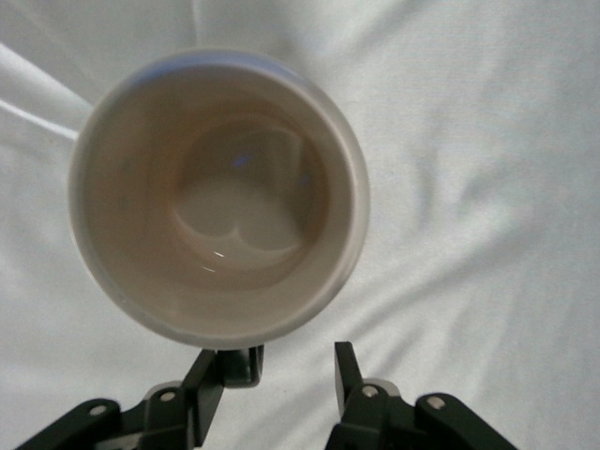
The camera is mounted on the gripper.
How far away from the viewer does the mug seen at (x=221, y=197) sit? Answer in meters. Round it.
0.18 m
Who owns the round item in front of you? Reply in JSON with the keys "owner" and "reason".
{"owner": null, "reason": "The photo can't show who owns it."}
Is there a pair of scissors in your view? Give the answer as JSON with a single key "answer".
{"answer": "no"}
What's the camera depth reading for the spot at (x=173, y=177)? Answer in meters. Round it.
0.17 m
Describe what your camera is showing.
A pale cup or mug seen from above sits on a wrinkled white cloth, with the black jaws of my gripper at the bottom of the view.
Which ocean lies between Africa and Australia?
The Indian Ocean
